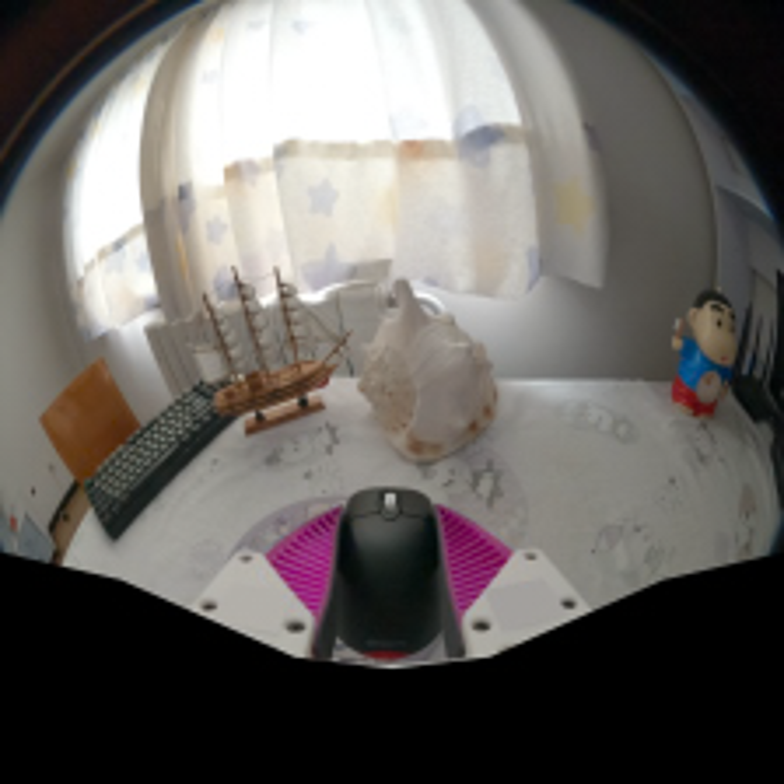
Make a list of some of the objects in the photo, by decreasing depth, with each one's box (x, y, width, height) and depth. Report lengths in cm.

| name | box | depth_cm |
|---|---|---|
| wooden model ship | [203, 266, 147, 168] | 41.6 |
| large white seashell | [357, 280, 140, 182] | 33.6 |

